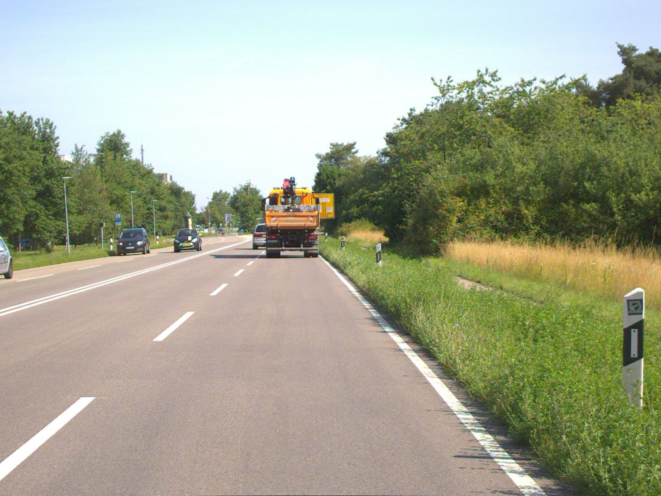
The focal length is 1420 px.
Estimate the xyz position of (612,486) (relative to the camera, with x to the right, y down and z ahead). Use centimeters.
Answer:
(137, 115, 689)

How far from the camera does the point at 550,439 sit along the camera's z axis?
30.6ft

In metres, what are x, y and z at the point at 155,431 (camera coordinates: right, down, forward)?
(-1.30, 1.35, 10.50)

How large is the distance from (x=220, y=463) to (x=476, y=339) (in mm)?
7138

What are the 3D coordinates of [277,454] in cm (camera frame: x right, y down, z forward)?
(-35, 137, 944)

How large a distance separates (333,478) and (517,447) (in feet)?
5.52

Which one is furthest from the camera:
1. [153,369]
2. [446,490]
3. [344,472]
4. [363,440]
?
[153,369]

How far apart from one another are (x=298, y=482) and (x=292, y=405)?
350 cm

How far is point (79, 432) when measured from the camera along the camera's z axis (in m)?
10.4

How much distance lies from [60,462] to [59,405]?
9.03ft

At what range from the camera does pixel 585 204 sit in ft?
182

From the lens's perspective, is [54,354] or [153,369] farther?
[54,354]

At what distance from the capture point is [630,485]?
706cm

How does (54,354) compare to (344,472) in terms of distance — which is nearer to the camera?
(344,472)

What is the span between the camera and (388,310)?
2505cm

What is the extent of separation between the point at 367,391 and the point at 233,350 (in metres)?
4.27

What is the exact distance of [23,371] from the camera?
14.5 m

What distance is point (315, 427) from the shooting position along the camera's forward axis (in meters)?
10.6

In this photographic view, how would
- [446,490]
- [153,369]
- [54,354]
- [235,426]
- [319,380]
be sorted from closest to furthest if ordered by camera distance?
1. [446,490]
2. [235,426]
3. [319,380]
4. [153,369]
5. [54,354]

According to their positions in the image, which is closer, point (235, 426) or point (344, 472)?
point (344, 472)

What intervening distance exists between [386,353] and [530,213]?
4021 centimetres

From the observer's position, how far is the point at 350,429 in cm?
1063

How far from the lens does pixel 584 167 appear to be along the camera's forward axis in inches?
2188
